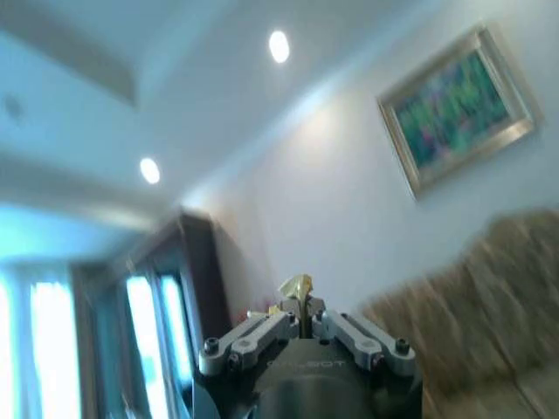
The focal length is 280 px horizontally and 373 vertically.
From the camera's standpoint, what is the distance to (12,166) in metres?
2.239

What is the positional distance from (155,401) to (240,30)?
2.394 m

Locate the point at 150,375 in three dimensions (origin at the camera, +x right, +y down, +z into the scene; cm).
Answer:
(-118.7, 110.5, 252.2)

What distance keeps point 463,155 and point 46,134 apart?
119.52 inches

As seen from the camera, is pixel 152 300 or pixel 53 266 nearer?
pixel 152 300

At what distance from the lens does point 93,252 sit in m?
3.172

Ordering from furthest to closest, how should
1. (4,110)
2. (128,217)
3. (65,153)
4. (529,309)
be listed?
(128,217) > (65,153) > (4,110) > (529,309)

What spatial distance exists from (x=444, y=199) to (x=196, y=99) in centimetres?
196.5

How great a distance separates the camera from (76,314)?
3.091 meters

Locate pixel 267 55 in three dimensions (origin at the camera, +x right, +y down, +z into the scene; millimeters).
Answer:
(-114, -912, 2187)

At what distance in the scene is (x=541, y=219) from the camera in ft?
4.987

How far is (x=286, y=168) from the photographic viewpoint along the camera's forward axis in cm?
260.1

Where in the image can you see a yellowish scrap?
(295,286)

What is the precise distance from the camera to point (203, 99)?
2.328m

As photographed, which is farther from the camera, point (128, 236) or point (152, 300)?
point (128, 236)

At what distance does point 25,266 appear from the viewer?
286.8cm

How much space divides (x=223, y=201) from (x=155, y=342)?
46.23 inches

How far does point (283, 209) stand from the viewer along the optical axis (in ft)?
8.432
